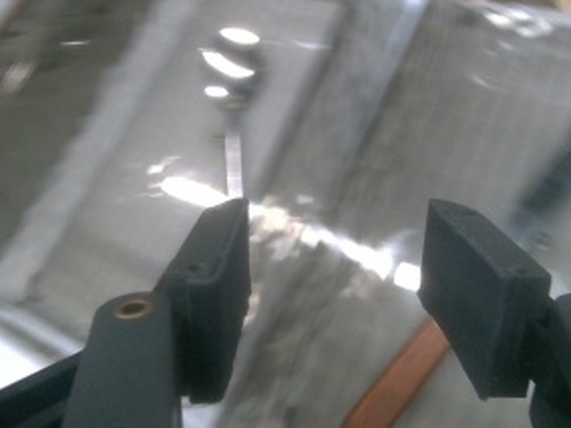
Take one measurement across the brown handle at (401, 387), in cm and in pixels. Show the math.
Physical size: about 1.6 cm
Opposite edges: (383, 372), (412, 396)
Size in the image = sqrt((412 - 383)^2 + (396 - 372)^2) = 38 px
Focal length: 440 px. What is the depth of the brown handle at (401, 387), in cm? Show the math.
Distance from the camera = focal length * physical size / size in the image = 440 * 1.6 / 38 = 18.5 cm
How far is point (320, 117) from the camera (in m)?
0.26
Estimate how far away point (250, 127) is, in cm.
26.5
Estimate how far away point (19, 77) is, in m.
0.33
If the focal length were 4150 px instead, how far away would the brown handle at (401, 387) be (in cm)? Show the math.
Distance from the camera = focal length * physical size / size in the image = 4150 * 1.6 / 38 = 174.7 cm
